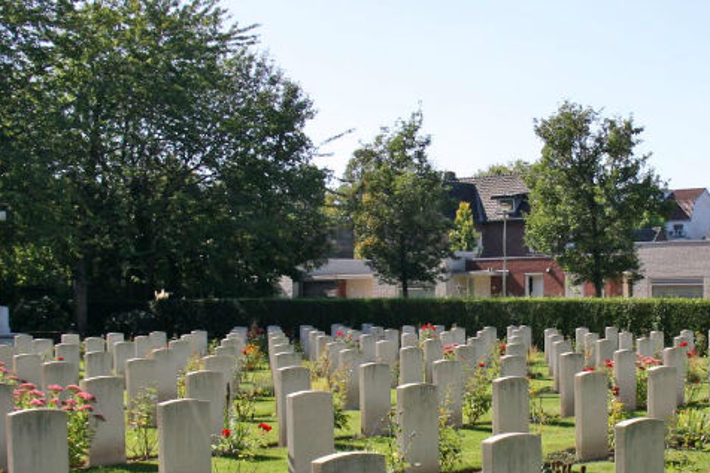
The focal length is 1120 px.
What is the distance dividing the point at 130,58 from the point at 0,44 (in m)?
4.92

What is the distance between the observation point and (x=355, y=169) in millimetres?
53506

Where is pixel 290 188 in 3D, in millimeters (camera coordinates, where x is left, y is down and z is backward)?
(2330, -1706, -41490)

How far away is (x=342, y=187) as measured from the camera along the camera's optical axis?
174ft

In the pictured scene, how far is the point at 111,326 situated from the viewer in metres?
38.4

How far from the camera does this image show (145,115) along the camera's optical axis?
128 ft

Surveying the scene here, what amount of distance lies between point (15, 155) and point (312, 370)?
55.5ft

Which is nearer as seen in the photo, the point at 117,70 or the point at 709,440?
the point at 709,440

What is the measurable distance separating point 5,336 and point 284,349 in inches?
441

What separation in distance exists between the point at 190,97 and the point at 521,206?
26297mm

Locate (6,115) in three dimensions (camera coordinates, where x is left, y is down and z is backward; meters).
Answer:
(10.38, -3.55, -35.01)

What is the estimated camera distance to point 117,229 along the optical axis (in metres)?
39.7

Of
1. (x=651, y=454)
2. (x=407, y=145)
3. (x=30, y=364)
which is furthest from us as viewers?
(x=407, y=145)

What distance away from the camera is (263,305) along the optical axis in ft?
125

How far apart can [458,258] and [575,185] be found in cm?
2257

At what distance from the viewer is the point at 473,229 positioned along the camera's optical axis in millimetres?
61272

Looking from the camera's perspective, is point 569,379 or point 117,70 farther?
point 117,70

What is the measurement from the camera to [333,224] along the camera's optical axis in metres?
46.9

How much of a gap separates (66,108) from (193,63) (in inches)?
185

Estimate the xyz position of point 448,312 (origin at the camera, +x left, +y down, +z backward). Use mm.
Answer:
(-2937, 2393, -34931)

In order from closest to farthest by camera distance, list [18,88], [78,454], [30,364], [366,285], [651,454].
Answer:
[651,454] < [78,454] < [30,364] < [18,88] < [366,285]

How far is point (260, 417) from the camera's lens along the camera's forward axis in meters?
16.2

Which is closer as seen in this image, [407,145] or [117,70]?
[117,70]
